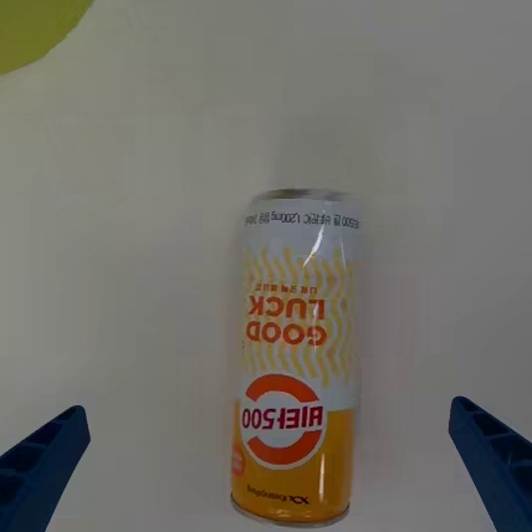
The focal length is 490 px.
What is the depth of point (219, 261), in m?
0.248
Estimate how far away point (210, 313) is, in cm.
24.8
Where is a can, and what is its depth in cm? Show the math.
Position in the image: (293, 356)
Opposite edges: (291, 525), (306, 191)
Size in pixels = √((306 − 291)² + (525 − 191)²) = 334 px
Physical size ≈ 13.2 cm
Depth = focal length × physical size ÷ size in pixels = 490 × 13.2 ÷ 334 = 19.4 cm
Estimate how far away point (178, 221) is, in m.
0.253
